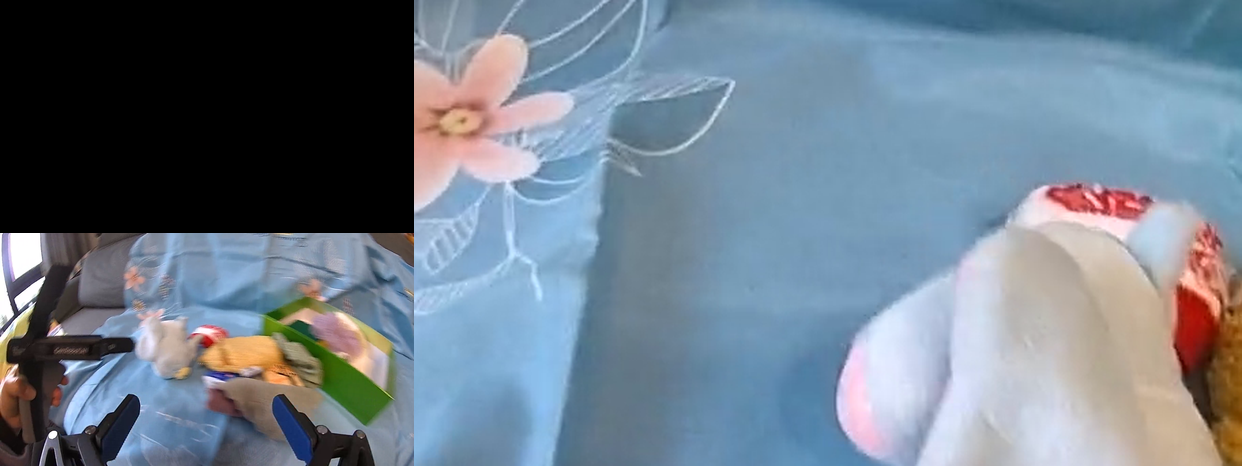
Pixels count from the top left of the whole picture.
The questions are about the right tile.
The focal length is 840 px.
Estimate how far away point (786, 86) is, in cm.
34.0
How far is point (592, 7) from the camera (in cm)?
35.1
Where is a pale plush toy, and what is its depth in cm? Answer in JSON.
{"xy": [1063, 428], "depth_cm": 15.0}
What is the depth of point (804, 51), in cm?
36.1
